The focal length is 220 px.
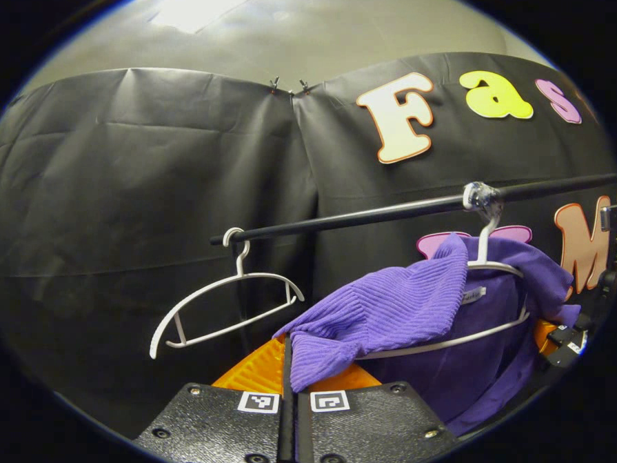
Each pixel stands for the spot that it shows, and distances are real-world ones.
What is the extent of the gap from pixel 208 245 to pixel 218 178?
190 millimetres

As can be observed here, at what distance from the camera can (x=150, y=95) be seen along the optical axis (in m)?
0.379

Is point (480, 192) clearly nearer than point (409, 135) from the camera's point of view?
Yes

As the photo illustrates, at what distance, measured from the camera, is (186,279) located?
38.3 cm

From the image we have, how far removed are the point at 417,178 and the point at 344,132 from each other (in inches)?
12.50

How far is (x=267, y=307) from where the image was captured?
52.5cm

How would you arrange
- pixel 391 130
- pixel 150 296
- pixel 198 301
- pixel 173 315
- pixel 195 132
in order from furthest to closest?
1. pixel 391 130
2. pixel 195 132
3. pixel 198 301
4. pixel 150 296
5. pixel 173 315

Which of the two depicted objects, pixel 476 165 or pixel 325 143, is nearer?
pixel 476 165

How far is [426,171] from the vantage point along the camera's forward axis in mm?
503

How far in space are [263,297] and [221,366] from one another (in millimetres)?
227

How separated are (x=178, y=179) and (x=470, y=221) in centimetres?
70.5

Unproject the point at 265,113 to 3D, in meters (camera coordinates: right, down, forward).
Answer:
(-0.148, -0.485, 0.682)

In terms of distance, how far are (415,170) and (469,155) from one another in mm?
166

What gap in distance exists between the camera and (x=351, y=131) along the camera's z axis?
662mm

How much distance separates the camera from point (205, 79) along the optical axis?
1.728 ft

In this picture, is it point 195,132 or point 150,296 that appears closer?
point 150,296

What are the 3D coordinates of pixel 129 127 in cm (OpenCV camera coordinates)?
(-41.8, -28.5, 33.6)

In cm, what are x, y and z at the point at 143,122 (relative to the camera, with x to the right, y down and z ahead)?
(-40.0, -30.8, 36.2)

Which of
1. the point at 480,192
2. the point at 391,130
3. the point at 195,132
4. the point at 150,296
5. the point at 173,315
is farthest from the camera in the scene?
the point at 391,130

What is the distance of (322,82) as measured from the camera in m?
0.755

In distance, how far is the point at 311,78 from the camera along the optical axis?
32.33 inches

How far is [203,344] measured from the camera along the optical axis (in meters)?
0.378

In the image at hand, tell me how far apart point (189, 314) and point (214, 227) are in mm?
222
